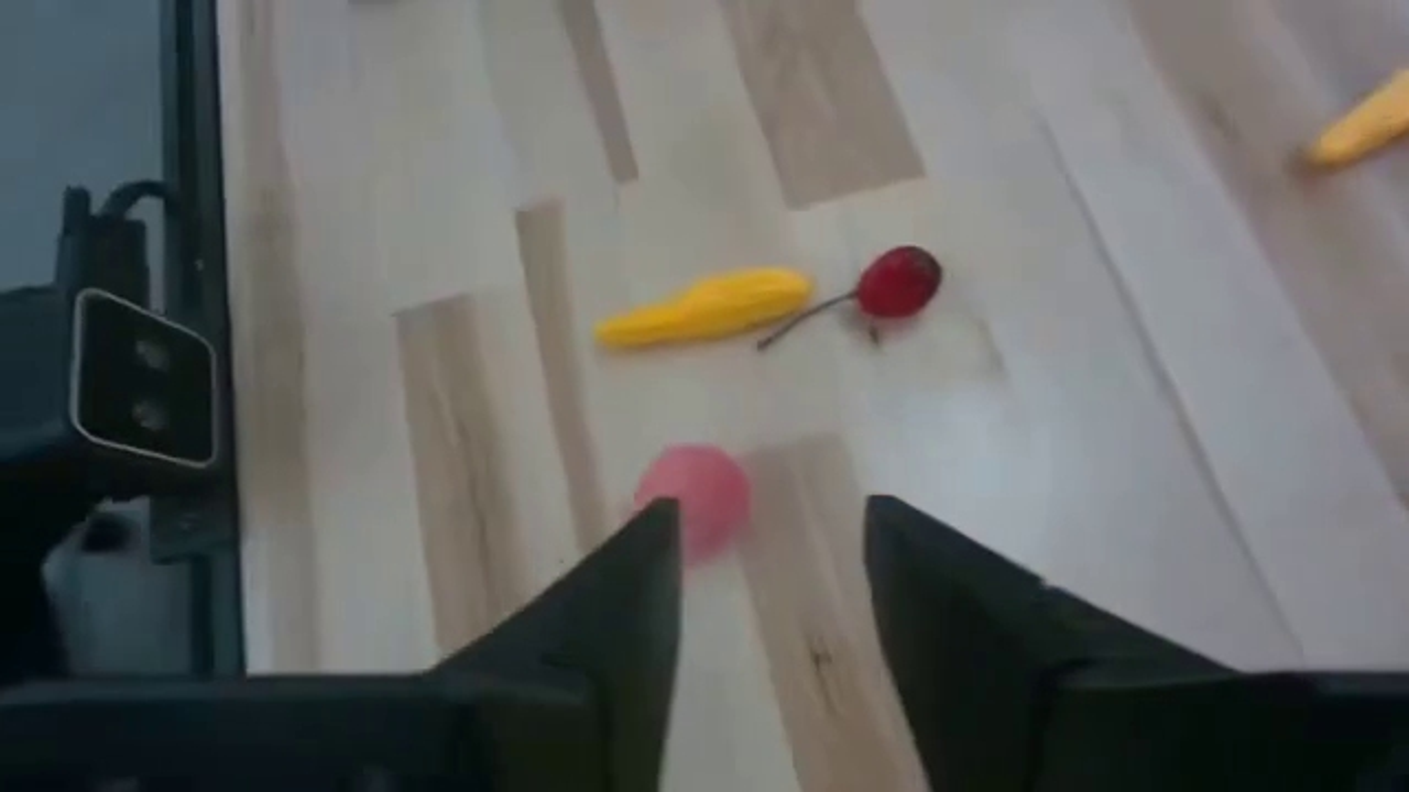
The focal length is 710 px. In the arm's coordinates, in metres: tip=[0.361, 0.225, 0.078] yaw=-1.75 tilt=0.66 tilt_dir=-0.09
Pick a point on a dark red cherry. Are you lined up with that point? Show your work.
Dark red cherry: pixel (897, 280)
Going straight down, the gripper lands at: (768, 563)
Offset right in the image ≈ 0.038 m
Offset up in the image ≈ 0.077 m
Image right, in the arm's axes = (cos(yaw), sin(yaw)) = (cos(-1.75), sin(-1.75)) = (-0.178, -0.984)
Image up, in the arm's axes = (-sin(yaw), cos(yaw)) = (0.984, -0.178)
Move = offset right × image right + offset up × image up = 0.038 × (-0.178, -0.984) + 0.077 × (0.984, -0.178) = (0.069, -0.051) m
Goal = tip + move = (0.361, 0.225) + (0.069, -0.051) = (0.430, 0.174) m
Distance to move = √(0.069² + (-0.051)²) = 0.086 m
Lined up (within 0.02 m)? 0.086 ≥ 0.02, so no
